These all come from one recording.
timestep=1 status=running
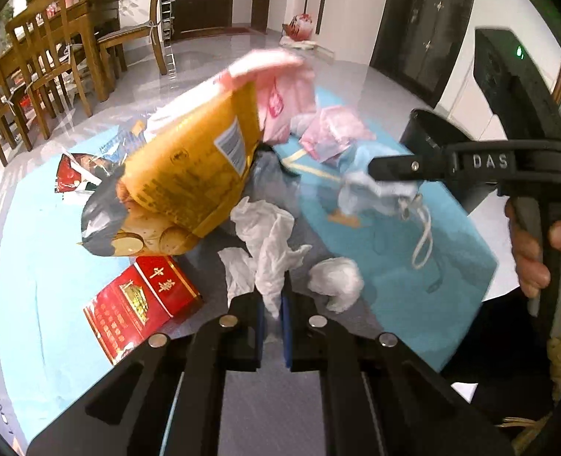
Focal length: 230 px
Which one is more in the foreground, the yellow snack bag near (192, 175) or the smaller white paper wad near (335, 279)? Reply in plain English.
The yellow snack bag is nearer.

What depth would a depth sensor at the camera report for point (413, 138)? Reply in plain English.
Around 0.303m.

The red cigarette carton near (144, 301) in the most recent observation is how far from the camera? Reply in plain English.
About 0.137m from the camera.

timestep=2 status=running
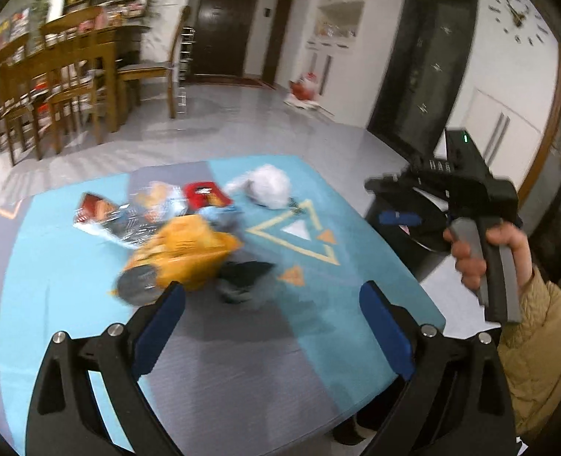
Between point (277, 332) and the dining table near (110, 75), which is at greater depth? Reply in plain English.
The dining table near (110, 75) is more distant.

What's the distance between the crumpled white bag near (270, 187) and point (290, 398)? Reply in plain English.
That's roughly 0.290m.

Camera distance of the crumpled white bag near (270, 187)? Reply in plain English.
Estimated at 0.351m.

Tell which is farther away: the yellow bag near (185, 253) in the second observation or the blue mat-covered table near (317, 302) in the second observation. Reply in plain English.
The farther one is the blue mat-covered table.

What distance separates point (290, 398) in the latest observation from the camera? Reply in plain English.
The camera is 0.180m from point (290, 398) in the latest observation.

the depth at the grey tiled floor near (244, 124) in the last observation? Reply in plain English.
Approximately 1.546m.

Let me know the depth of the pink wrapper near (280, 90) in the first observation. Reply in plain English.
Somewhere near 0.105m.

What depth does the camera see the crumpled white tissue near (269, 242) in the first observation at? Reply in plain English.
0.124m.

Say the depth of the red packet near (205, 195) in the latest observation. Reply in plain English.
0.305m or so.

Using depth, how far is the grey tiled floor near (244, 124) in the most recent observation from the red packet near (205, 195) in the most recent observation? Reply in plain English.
approx 1.444m

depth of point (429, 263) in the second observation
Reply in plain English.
0.361m from the camera.

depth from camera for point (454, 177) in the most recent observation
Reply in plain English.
The camera is 0.159m from point (454, 177) in the most recent observation.

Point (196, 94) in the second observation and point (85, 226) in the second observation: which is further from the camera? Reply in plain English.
Point (196, 94) in the second observation is deeper.

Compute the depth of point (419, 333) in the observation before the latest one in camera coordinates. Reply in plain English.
Approximately 0.161m.

